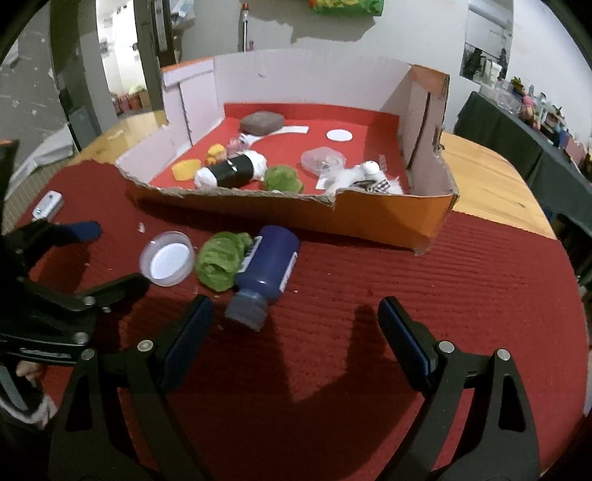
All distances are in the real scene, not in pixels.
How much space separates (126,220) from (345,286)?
193mm

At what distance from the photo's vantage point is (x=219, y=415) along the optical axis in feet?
0.276

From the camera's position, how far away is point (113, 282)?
0.109 meters

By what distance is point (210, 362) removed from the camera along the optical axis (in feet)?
0.337

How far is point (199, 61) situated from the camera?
0.600ft

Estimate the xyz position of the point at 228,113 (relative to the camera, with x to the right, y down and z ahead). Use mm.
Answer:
(-84, -177, 266)

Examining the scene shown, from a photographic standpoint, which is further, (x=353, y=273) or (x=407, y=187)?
(x=407, y=187)

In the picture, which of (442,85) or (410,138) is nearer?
(442,85)

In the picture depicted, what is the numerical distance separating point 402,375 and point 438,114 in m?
0.174

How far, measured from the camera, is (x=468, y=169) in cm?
22.1

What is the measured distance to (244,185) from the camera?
187 mm

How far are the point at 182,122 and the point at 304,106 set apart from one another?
0.152 metres

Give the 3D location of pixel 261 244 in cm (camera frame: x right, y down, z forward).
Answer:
(-1.6, 0.0, 12.3)

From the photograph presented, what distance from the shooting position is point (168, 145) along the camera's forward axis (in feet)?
0.719

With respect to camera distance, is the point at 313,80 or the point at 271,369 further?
the point at 313,80

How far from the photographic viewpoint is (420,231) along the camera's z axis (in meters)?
0.122

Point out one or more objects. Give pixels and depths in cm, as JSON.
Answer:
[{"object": "tabletop", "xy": [481, 281], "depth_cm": 12.2}, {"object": "green pompom", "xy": [219, 261], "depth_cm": 11.7}, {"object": "blue bottle", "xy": [268, 261], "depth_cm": 11.4}]

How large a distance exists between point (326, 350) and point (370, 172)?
0.129 metres
